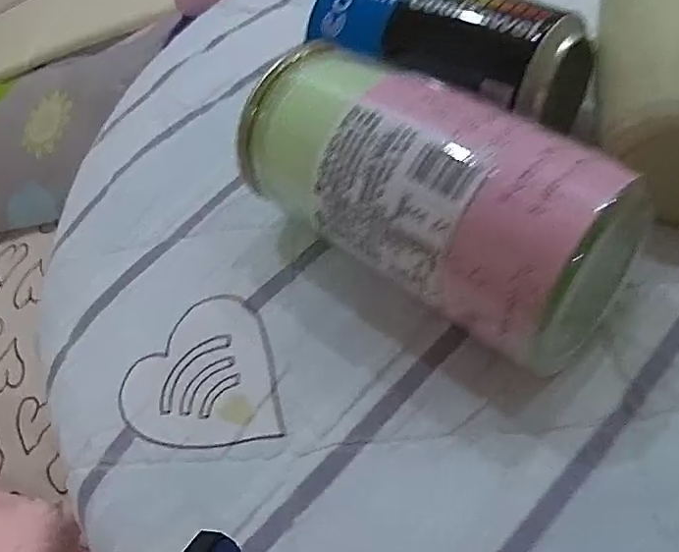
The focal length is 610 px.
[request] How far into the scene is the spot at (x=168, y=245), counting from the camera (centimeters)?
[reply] 25.8
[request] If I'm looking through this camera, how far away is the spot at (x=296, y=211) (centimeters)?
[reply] 20.9
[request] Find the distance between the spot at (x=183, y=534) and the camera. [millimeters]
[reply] 183
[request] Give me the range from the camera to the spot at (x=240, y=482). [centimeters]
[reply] 18.7
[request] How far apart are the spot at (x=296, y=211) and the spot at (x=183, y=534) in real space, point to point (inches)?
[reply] 4.5
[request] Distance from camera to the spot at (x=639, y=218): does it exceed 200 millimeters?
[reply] no
